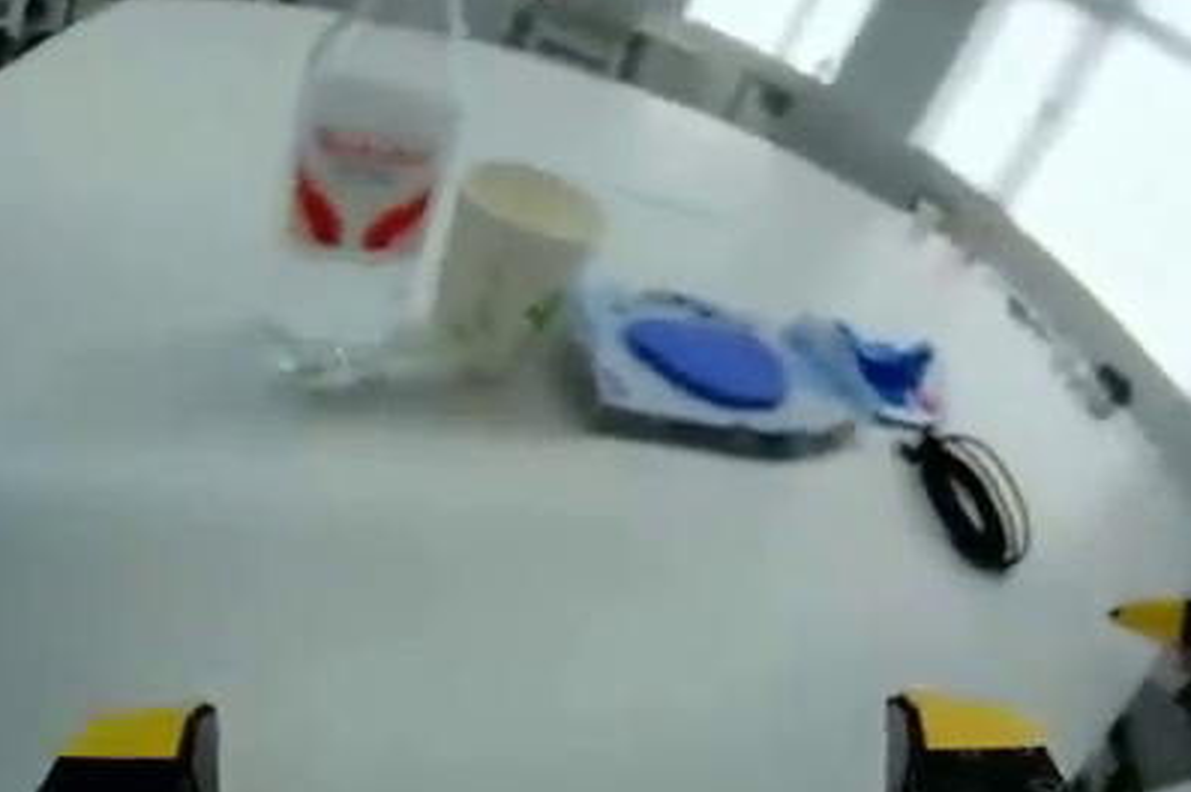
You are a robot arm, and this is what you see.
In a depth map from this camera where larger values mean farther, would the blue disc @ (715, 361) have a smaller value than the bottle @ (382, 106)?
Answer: no
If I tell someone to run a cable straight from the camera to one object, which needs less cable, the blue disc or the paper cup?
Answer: the paper cup
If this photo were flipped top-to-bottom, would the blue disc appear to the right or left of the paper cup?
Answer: right
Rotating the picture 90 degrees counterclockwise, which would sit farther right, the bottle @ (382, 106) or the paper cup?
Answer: the paper cup
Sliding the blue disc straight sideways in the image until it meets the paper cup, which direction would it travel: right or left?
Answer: left
